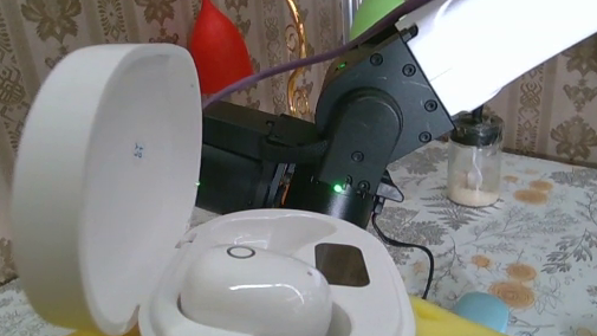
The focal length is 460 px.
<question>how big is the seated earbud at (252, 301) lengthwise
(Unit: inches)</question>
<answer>Around 0.8 in long.</answer>
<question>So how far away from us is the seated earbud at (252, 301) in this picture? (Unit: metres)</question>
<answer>The depth is 0.057 m.</answer>
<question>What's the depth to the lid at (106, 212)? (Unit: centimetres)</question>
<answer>Looks like 6.6 cm.</answer>
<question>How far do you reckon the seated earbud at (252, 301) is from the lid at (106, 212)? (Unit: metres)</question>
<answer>Approximately 0.025 m.</answer>
